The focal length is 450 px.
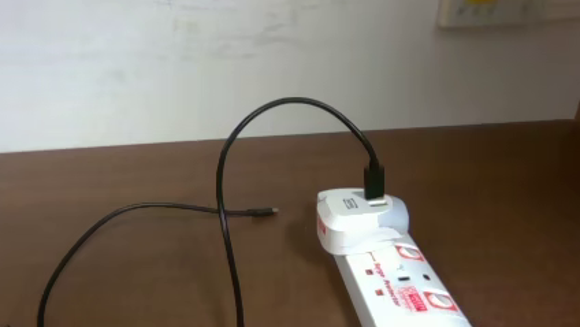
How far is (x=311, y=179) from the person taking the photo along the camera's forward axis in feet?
1.72

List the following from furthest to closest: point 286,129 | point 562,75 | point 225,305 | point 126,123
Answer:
point 562,75
point 286,129
point 126,123
point 225,305

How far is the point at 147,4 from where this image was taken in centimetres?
53.1

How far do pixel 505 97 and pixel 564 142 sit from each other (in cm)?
9.9

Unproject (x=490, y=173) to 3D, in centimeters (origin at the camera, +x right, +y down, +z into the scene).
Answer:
(23.5, 1.2, 55.6)

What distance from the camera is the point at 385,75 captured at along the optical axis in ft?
2.08

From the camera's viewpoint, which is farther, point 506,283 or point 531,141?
point 531,141

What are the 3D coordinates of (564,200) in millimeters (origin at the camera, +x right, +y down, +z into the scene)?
(287, 40, 501)

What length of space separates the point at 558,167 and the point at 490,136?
0.340 ft

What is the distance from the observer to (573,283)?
14.89 inches

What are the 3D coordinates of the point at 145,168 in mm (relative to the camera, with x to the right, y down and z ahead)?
(-180, 7, 537)

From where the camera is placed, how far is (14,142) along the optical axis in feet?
1.85

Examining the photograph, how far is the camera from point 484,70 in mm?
662

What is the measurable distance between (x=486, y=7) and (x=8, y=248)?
2.055 ft

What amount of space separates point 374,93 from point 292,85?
118 mm

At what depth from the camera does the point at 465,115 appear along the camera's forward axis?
688 mm

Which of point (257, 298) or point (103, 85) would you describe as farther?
point (103, 85)

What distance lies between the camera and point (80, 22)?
20.57 inches

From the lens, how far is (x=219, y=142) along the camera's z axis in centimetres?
61.5

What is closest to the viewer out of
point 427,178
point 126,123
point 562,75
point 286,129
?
point 427,178

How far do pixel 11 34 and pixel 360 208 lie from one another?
0.46 m

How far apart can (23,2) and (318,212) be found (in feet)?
1.41

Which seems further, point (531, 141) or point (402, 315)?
point (531, 141)
